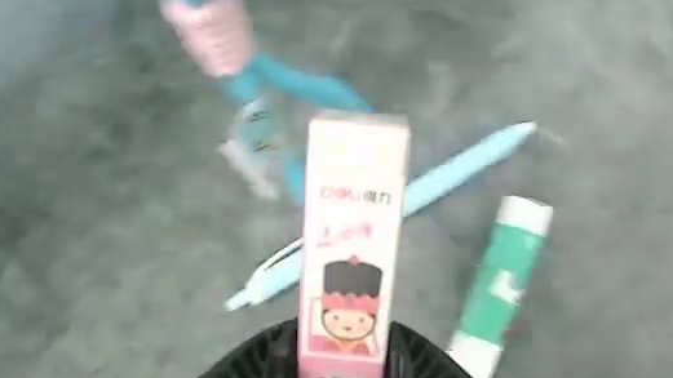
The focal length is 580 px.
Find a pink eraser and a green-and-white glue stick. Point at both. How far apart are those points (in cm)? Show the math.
Pink eraser: at (357, 151), depth ≈ 10.3 cm
Green-and-white glue stick: at (523, 218), depth ≈ 23.5 cm
Gap in the image plane ≈ 6.3 cm
Depth gap = 23.5 − 10.3 = 13.2 cm
Straight-line distance = √(gap in the image plane² + depth gap²) = √(6.3² + 13.2²) = 14.6 cm
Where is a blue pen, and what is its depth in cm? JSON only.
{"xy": [279, 272], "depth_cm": 23.7}
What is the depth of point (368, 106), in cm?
23.9
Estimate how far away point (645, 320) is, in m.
0.259
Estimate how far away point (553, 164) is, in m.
0.250
